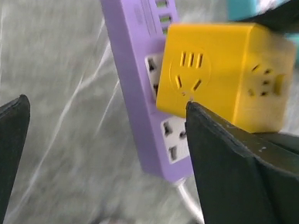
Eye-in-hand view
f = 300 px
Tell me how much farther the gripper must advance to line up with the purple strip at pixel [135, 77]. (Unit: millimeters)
58 mm ahead.
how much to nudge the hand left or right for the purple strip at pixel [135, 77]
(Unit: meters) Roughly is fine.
Best guess: 0.02 m to the right.
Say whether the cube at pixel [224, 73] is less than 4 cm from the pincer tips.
no
